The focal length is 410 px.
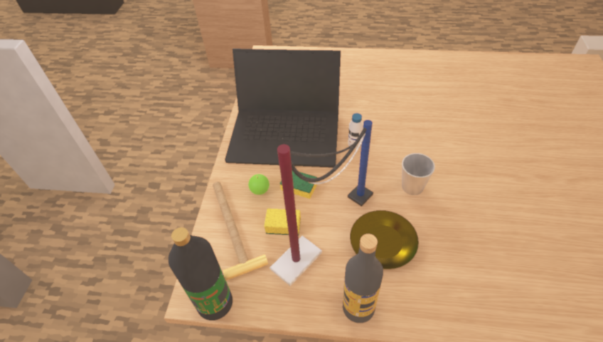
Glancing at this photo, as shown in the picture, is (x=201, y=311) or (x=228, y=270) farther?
(x=228, y=270)

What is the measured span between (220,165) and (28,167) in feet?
4.861

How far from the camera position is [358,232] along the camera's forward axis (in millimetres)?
1089

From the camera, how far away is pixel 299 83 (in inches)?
52.98

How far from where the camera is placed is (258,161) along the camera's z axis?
1.267 meters

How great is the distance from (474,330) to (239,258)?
0.573m

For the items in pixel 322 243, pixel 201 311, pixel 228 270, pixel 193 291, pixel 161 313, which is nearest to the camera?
pixel 193 291

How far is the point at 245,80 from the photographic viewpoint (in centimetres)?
135.9

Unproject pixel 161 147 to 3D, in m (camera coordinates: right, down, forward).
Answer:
(-0.844, -0.143, 2.494)

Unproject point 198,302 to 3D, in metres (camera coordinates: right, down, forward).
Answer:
(-0.220, 0.281, 0.889)

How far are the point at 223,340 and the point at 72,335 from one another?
0.663m

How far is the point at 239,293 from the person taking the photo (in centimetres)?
101.0

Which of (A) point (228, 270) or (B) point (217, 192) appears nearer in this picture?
(A) point (228, 270)

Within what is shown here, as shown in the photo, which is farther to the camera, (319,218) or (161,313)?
(161,313)

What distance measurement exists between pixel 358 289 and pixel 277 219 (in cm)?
34.5

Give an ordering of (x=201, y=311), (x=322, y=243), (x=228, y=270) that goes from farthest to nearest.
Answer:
1. (x=322, y=243)
2. (x=228, y=270)
3. (x=201, y=311)

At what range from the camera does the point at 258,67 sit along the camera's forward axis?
133.3 cm

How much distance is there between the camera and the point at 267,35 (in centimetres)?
277.6

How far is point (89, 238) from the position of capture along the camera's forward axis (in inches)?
82.74

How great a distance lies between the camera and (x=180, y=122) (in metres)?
2.624

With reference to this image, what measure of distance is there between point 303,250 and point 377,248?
189 mm

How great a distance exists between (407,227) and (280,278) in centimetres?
35.6

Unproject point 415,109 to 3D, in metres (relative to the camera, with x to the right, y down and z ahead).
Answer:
(0.386, -0.208, 1.401)
